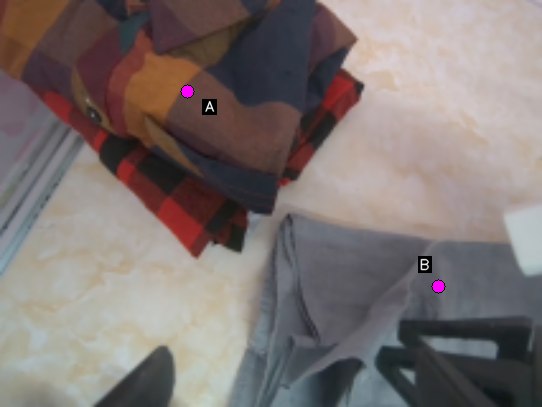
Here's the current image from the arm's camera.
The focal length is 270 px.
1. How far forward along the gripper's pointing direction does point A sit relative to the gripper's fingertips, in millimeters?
~139 millimeters.
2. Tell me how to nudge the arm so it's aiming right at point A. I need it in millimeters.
Left 69 millimeters / up 71 millimeters.
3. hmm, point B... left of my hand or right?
Right.
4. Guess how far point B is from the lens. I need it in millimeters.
~258 millimeters.
